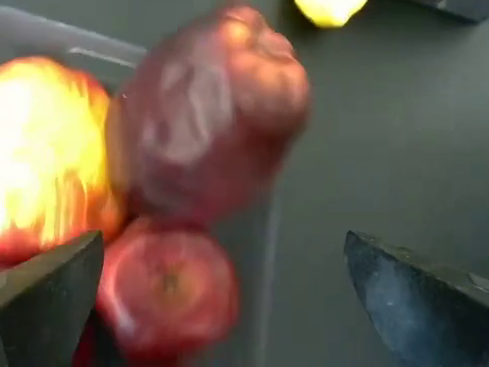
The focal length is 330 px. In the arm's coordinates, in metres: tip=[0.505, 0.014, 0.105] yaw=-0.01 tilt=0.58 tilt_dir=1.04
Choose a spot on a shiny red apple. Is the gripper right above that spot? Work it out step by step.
Shiny red apple: at (167, 299)
Going straight down, the gripper lands at: (202, 242)
Error right in the image ≈ -0.015 m
Error up in the image ≈ -0.021 m
Image right, in the arm's axes = (cos(yaw), sin(yaw)) = (cos(-0.01), sin(-0.01)) = (1.000, -0.010)
Image up, in the arm's axes = (-sin(yaw), cos(yaw)) = (0.010, 1.000)
Move = error right × image right + error up × image up = -0.015 × (1.000, -0.010) + (-0.021) × (0.010, 1.000) = (-0.015, -0.021) m
Target = tip + move = (0.505, 0.014) + (-0.015, -0.021) = (0.490, -0.007) m
Length of the move = √((-0.015)² + (-0.021)²) = 0.026 m
Lined up (within 0.02 m)? 0.026 ≥ 0.02, so no
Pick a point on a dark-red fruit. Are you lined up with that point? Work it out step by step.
Dark-red fruit: at (208, 111)
Going straight down, the gripper lands at: (202, 242)
Error right in the image ≈ -0.015 m
Error up in the image ≈ 0.035 m
Image right, in the arm's axes = (cos(yaw), sin(yaw)) = (cos(-0.01), sin(-0.01)) = (1.000, -0.010)
Image up, in the arm's axes = (-sin(yaw), cos(yaw)) = (0.010, 1.000)
Move = error right × image right + error up × image up = -0.015 × (1.000, -0.010) + 0.035 × (0.010, 1.000) = (-0.015, 0.035) m
Target = tip + move = (0.505, 0.014) + (-0.015, 0.035) = (0.490, 0.049) m
Length of the move = √((-0.015)² + 0.035²) = 0.038 m
Lined up (within 0.02 m)? 0.038 ≥ 0.02, so no
